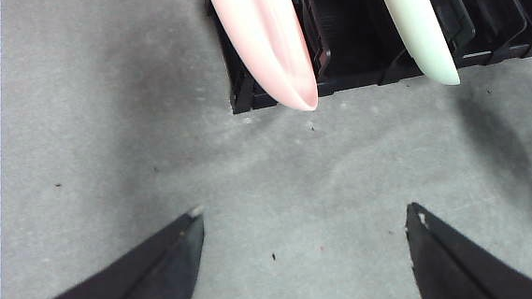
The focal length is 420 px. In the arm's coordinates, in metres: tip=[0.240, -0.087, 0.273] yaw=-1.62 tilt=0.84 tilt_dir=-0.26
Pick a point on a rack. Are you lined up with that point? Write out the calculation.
Rack: pixel (346, 14)
Going straight down, the gripper lands at: (236, 287)
Error right in the image ≈ 0.095 m
Error up in the image ≈ 0.272 m
Image right, in the arm's axes = (cos(yaw), sin(yaw)) = (cos(-1.62), sin(-1.62)) = (-0.049, -0.999)
Image up, in the arm's axes = (-sin(yaw), cos(yaw)) = (0.999, -0.049)
Move = error right * image right + error up * image up = 0.095 * (-0.049, -0.999) + 0.272 * (0.999, -0.049) = (0.267, -0.108) m
Goal = tip + move = (0.240, -0.087) + (0.267, -0.108) = (0.507, -0.195) m
Length of the move = sqrt(0.267^2 + (-0.108)^2) = 0.288 m
Lined up (within 0.02 m)? 0.288 >= 0.02, so no
